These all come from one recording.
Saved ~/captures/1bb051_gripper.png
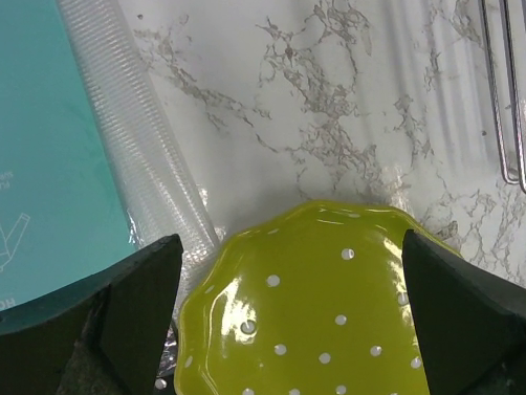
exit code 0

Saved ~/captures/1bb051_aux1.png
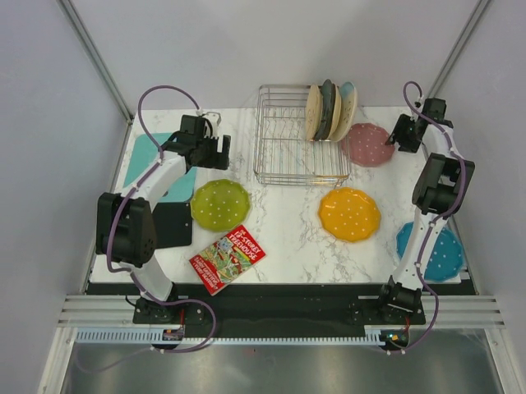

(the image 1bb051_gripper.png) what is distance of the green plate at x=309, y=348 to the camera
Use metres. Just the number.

0.267

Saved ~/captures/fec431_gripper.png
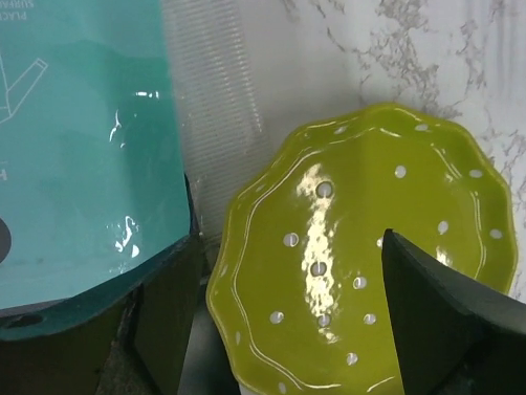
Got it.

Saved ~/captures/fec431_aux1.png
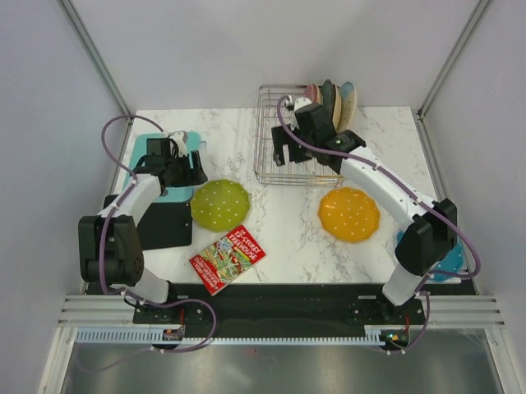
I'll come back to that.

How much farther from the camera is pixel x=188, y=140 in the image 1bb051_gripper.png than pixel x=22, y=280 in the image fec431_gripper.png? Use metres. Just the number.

0.047

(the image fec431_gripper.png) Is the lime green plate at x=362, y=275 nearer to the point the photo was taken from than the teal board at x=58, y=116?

no

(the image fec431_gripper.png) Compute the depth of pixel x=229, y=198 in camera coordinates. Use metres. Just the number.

0.230

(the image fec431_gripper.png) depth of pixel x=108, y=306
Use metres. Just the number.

0.085

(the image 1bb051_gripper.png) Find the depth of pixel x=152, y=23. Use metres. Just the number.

0.245

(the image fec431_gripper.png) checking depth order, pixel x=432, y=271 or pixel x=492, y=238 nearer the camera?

pixel x=432, y=271

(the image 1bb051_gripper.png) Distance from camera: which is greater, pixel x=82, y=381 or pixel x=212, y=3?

pixel x=212, y=3

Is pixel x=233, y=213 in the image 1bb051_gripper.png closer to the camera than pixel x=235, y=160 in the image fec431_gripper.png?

no

